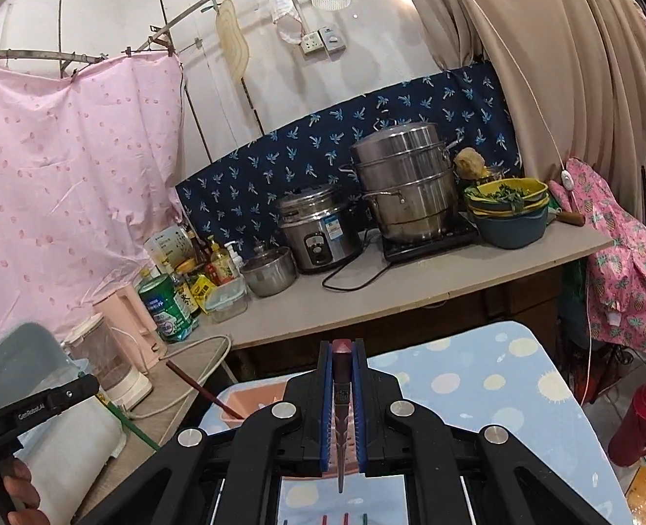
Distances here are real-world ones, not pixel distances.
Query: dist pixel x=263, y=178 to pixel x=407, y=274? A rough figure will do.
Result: approx. 730 millimeters
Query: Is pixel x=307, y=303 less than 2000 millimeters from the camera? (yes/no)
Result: yes
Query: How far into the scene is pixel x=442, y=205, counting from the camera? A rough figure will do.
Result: approx. 786 millimeters
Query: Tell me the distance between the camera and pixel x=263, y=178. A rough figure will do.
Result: approx. 1192 millimeters
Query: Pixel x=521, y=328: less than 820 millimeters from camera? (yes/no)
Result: yes
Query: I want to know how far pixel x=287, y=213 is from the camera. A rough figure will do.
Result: approx. 969 millimeters
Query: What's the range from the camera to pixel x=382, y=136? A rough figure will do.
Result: approx. 732 millimeters
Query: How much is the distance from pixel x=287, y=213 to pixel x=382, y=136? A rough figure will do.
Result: approx. 396 millimeters
